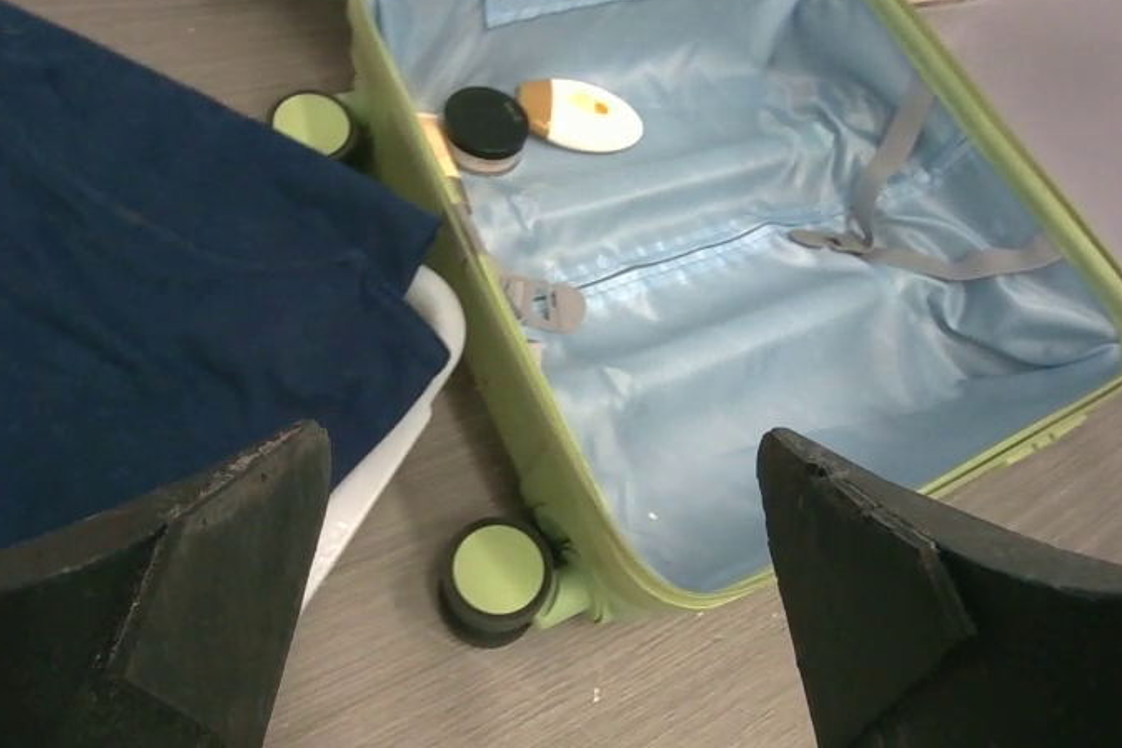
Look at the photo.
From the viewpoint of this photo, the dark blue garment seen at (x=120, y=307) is 29.4 cm away.
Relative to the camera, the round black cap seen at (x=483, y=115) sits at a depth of 50.7 cm.
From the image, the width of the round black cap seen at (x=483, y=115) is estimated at 6.1 cm.
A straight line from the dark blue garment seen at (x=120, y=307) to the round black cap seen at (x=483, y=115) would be 28.9 cm long.
